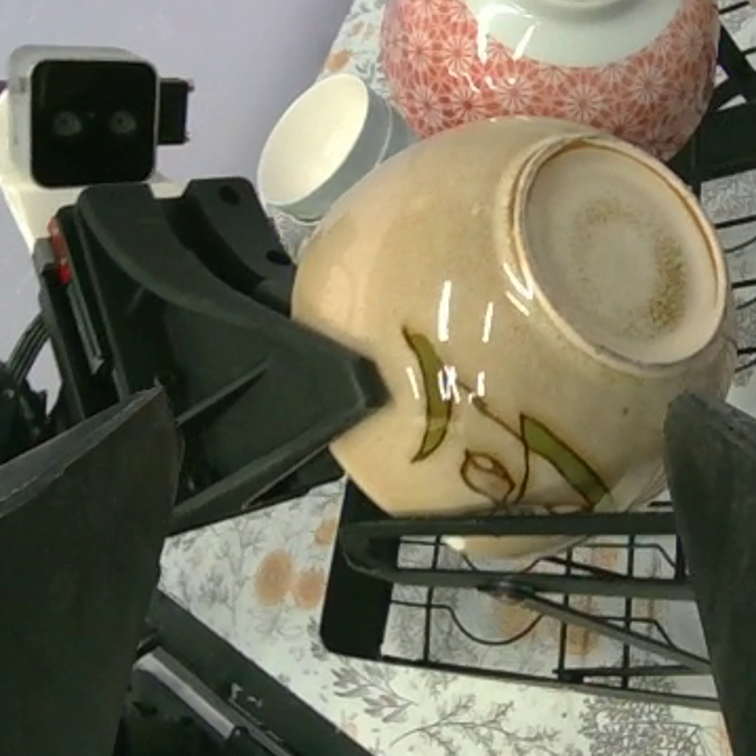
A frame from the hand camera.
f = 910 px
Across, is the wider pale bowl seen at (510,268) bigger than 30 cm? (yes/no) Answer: No.
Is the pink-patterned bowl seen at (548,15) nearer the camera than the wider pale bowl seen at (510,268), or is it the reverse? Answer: Pretty sure it's the wider pale bowl.
